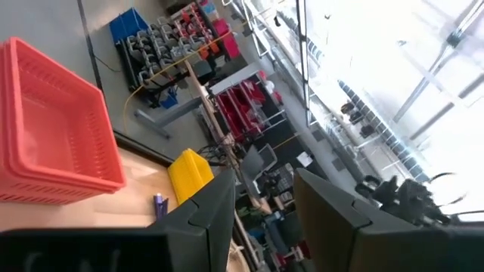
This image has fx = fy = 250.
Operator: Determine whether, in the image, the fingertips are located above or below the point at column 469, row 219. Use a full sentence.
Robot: In the image, the fingertips are above the point at column 469, row 219.
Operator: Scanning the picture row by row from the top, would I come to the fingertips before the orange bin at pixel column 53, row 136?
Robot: No.
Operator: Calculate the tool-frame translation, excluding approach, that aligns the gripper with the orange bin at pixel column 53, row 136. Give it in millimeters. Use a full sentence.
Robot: To line the gripper up with the orange bin at pixel column 53, row 136 in its own frame, it should move 244 mm to the left and 44 mm down.
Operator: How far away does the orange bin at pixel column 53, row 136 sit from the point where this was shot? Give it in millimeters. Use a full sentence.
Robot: The distance from the camera to the orange bin at pixel column 53, row 136 is 296 mm.
